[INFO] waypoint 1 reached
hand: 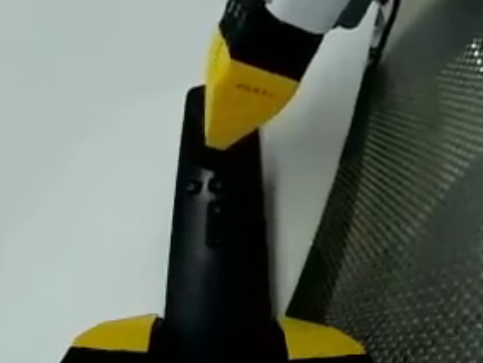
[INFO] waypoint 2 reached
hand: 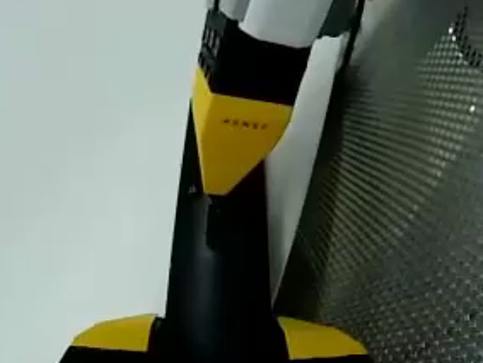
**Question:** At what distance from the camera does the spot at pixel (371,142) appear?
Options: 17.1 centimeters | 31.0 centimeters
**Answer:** 17.1 centimeters

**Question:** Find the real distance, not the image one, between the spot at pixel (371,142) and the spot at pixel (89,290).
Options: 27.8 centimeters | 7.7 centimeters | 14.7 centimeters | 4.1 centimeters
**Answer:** 14.7 centimeters

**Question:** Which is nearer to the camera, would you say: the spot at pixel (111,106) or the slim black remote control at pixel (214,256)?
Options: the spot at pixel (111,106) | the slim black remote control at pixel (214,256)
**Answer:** the slim black remote control at pixel (214,256)

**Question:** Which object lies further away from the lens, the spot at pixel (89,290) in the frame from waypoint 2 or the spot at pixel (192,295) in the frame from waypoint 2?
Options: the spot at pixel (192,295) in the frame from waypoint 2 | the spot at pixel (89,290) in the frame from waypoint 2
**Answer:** the spot at pixel (89,290) in the frame from waypoint 2

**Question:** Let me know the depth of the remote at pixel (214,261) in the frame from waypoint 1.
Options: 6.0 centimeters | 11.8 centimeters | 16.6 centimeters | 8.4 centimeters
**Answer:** 11.8 centimeters

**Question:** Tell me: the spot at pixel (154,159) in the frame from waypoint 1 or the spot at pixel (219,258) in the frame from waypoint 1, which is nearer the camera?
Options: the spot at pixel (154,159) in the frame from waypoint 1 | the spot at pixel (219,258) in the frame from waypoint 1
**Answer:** the spot at pixel (219,258) in the frame from waypoint 1

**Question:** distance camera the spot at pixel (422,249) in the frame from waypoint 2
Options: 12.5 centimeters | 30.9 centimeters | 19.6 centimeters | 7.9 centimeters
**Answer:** 12.5 centimeters

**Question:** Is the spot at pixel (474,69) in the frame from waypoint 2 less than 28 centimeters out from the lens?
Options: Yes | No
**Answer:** Yes

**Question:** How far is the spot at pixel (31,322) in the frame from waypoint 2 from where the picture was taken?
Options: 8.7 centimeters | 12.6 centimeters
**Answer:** 12.6 centimeters

